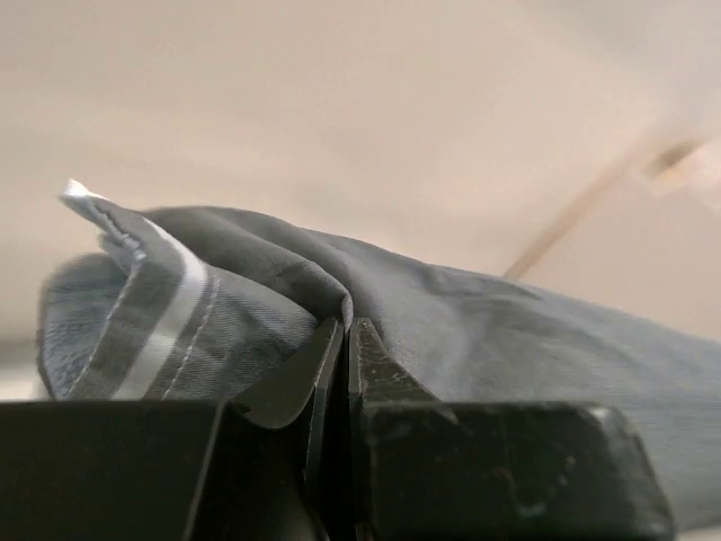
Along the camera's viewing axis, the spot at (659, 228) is 28.4 in out.
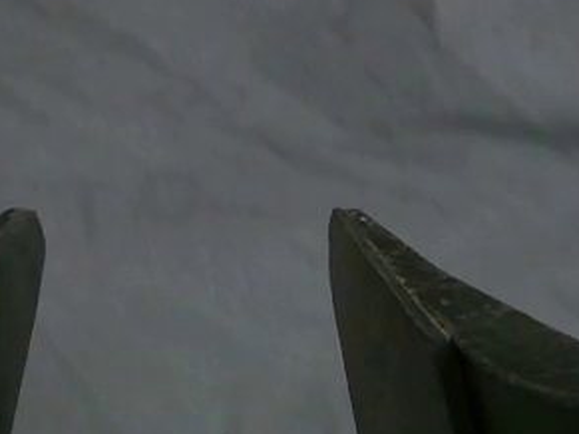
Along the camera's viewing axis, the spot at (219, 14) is 12.5 in out.
